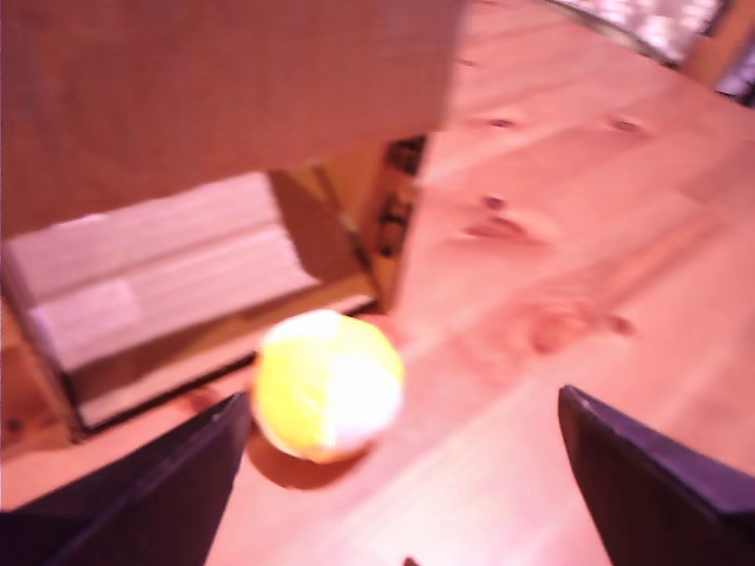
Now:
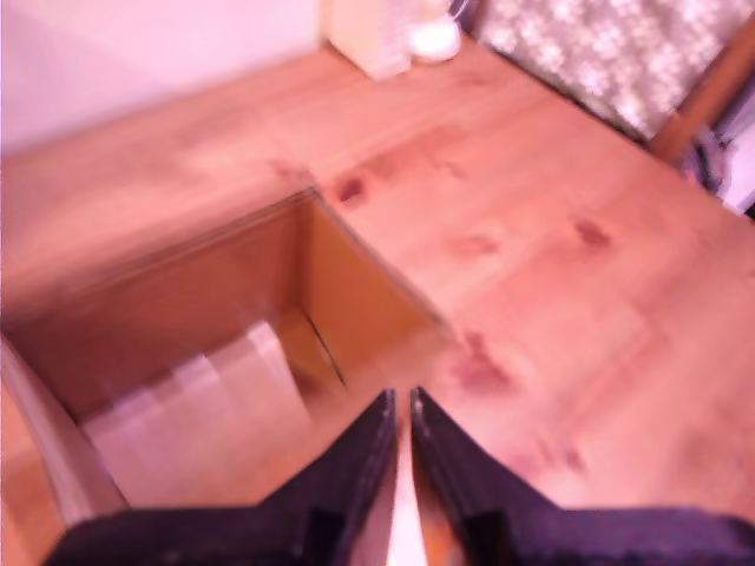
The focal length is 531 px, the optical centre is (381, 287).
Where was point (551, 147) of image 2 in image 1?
[576, 58]
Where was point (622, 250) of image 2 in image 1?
[663, 145]
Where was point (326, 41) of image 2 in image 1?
out of view
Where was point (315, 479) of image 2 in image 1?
on the gripper
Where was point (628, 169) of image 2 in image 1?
[661, 83]
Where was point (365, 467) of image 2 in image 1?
on the gripper
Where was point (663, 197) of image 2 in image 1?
[703, 108]
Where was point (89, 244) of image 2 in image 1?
hidden
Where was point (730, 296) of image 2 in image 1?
out of view
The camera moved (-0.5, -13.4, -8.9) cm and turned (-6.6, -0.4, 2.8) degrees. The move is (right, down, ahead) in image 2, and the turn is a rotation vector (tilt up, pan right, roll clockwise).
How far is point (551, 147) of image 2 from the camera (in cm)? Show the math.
Same point in image 1: (576, 58)
Lens distortion: small
With the camera's turn undone = (576, 58) rotated by (6.6, 0.4, -2.8) degrees = (579, -30)
Shift in y = -30 - 147 = -177 px
Pixels from centre = -30 - 287 = -317 px
Depth = (focal length × move down - pixels from centre × move ahead) / shift = (531 × (-13.4) - (-317) × (-8.9)) / (-177) = (-7115.4 - 2821.3) / (-177) = -9936.7 / (-177) = 56.1 cm
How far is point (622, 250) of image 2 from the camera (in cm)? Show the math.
Same point in image 1: (663, 145)
Lens distortion: small
With the camera's turn undone = (663, 145) rotated by (6.6, 0.4, -2.8) degrees = (670, 62)
Shift in y = 62 - 250 = -188 px
Pixels from centre = 62 - 287 = -225 px
Depth = (focal length × move down - pixels from centre × move ahead) / shift = (531 × (-13.4) - (-225) × (-8.9)) / (-188) = (-7115.4 - 2002.5) / (-188) = -9117.9 / (-188) = 48.5 cm
